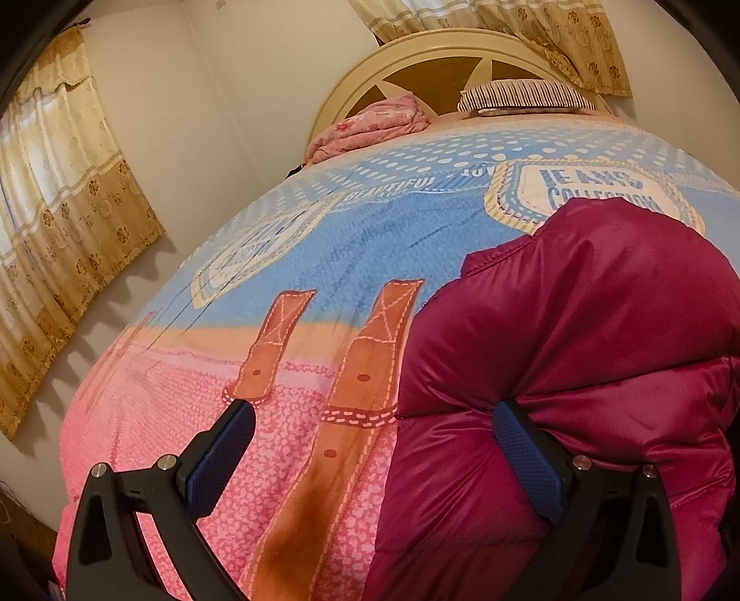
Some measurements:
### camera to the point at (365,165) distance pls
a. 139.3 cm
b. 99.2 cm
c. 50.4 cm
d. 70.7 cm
d. 70.7 cm

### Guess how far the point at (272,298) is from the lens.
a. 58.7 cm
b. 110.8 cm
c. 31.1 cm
c. 31.1 cm

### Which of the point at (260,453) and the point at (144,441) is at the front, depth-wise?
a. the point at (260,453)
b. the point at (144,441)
a. the point at (260,453)

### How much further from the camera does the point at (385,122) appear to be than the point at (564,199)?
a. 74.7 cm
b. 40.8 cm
a. 74.7 cm

